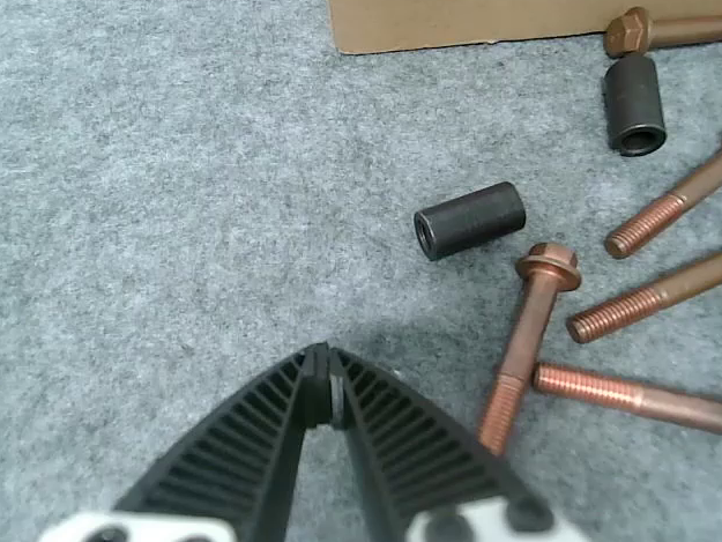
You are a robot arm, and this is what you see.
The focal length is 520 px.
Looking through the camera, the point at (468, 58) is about 22 centimeters away.
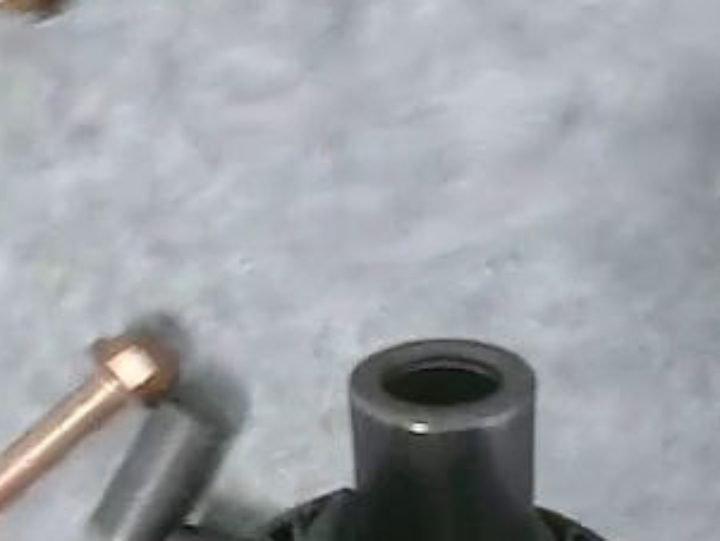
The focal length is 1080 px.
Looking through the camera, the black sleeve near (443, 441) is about 11 centimeters away.
